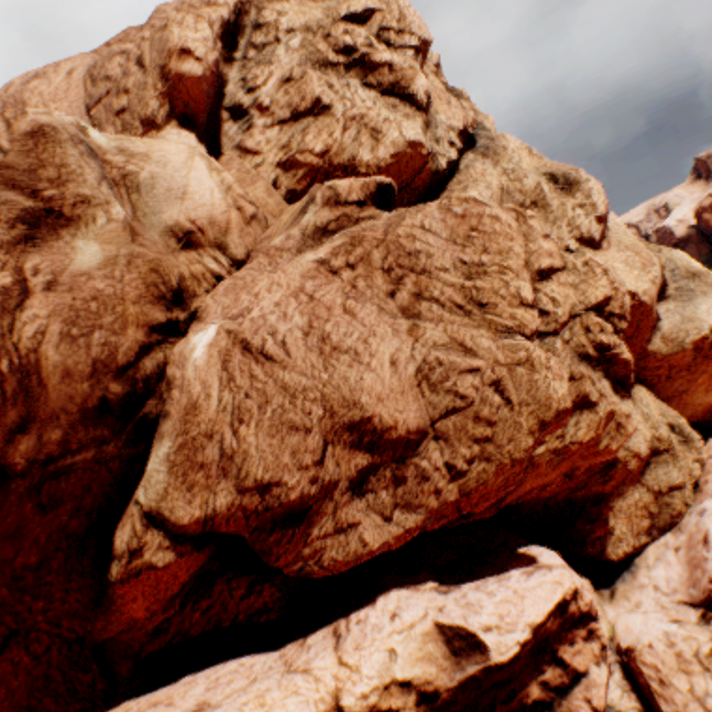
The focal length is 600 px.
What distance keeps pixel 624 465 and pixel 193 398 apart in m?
14.0

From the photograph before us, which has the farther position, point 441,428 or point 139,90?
point 139,90

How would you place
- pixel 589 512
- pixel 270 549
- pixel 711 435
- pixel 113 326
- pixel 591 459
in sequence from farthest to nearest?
pixel 711 435 → pixel 589 512 → pixel 591 459 → pixel 270 549 → pixel 113 326

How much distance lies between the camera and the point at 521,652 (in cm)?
1482

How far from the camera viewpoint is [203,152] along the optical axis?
17.2 meters

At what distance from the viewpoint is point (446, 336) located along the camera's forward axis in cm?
1446

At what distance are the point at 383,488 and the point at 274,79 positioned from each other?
14.4m

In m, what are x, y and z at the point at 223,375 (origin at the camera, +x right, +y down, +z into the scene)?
(-2.98, 0.36, 13.77)

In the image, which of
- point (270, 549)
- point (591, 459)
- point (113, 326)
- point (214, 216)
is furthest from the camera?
point (591, 459)

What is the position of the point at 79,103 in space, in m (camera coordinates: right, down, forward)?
(-9.67, -8.91, 20.35)

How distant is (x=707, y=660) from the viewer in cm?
1634

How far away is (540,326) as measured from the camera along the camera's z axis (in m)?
16.2

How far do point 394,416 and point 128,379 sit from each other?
5961mm

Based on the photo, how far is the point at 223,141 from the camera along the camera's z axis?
67.2 feet

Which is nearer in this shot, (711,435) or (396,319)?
(396,319)

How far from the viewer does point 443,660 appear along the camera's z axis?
1415cm

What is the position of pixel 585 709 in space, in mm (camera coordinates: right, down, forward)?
(5989, 9031, 16564)

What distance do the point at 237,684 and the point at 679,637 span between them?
11672mm

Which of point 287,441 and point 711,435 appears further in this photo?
point 711,435

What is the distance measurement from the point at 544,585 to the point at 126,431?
10829mm

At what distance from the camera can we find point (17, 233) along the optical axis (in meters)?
12.0

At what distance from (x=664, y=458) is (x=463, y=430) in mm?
9834

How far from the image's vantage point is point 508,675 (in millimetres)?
15586
